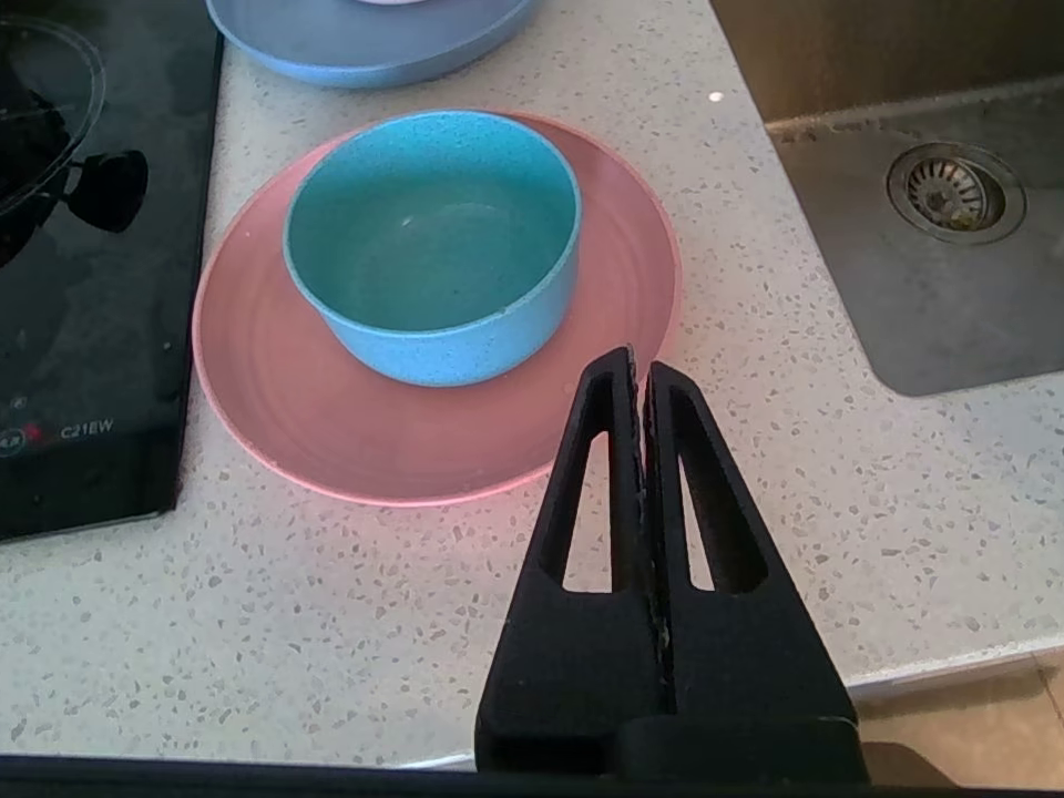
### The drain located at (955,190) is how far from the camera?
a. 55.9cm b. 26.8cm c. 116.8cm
a.

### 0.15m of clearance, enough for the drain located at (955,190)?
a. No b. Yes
b.

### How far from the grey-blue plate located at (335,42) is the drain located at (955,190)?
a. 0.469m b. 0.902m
a.

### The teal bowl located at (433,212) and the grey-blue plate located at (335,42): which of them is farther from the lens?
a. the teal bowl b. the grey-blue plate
b.

